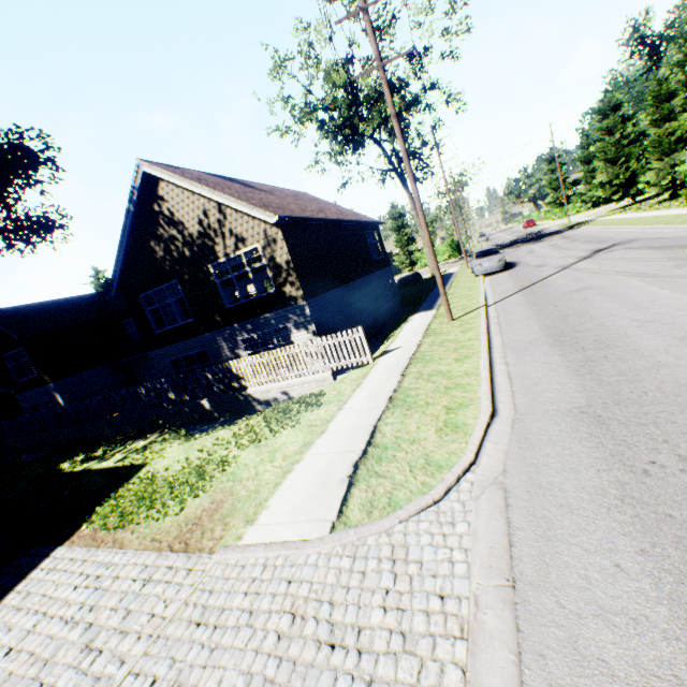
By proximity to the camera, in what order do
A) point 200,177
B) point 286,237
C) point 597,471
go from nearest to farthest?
point 597,471, point 286,237, point 200,177

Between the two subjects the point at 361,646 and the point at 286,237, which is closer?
the point at 361,646

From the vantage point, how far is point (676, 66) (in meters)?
72.9

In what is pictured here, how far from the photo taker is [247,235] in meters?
14.3

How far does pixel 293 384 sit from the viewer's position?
495 inches

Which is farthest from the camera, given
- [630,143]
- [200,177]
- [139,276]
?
[630,143]

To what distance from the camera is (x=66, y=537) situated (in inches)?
265

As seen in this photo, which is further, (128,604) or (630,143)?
(630,143)

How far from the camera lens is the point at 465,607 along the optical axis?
2.95 metres

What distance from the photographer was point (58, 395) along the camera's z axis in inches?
902

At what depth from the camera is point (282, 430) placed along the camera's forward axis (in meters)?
8.27

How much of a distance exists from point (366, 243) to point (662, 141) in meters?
26.5

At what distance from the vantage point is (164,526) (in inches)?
232

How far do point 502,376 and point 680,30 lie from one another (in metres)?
123

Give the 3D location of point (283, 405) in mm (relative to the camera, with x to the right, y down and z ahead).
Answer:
(-1759, 1822, 10141)

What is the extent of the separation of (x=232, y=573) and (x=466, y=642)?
286 centimetres

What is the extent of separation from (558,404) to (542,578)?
3.25 m

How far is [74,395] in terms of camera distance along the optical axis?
23625mm

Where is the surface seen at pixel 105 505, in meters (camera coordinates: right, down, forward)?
(-5.15, 3.50, 7.44)

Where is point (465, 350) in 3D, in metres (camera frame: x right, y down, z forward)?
(3.26, 0.19, 9.20)

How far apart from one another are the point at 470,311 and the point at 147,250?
15.0 m

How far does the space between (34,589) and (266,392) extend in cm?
824

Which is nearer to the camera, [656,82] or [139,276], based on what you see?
[139,276]
